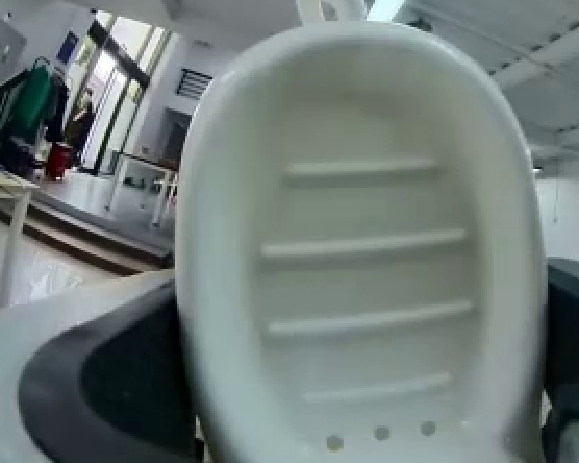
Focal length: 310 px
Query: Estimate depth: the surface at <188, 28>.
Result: Depth: 3.141 meters.
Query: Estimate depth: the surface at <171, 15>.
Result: Depth: 3.003 meters.
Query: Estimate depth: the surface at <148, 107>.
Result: Depth: 5.512 meters.
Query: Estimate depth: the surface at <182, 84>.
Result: Depth: 5.670 meters.
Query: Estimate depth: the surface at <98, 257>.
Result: Depth: 2.769 meters.
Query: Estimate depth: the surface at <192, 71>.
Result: Depth: 5.625 meters.
